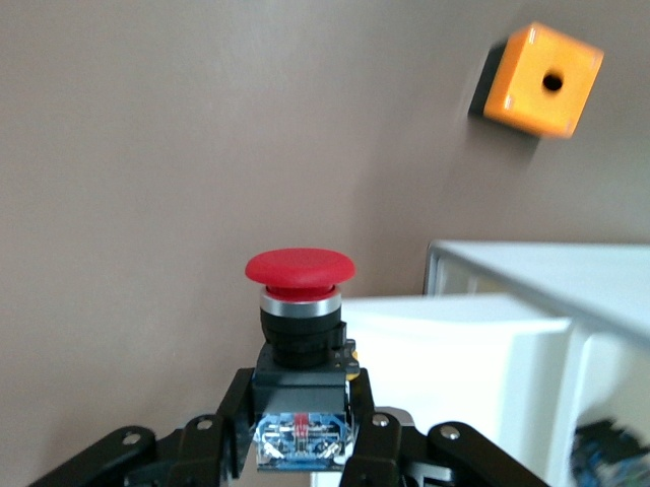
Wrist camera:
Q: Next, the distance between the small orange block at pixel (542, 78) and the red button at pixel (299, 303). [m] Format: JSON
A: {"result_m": 0.338}
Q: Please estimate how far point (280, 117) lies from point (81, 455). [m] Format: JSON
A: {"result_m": 0.331}
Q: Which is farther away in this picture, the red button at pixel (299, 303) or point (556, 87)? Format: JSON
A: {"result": "point (556, 87)"}
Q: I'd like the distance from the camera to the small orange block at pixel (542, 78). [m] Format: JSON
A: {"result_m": 0.346}
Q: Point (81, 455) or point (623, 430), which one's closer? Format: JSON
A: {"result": "point (81, 455)"}
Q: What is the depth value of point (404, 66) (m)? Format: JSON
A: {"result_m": 0.386}
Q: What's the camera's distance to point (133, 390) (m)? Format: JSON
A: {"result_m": 0.421}
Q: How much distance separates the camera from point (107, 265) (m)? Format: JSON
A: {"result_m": 0.387}
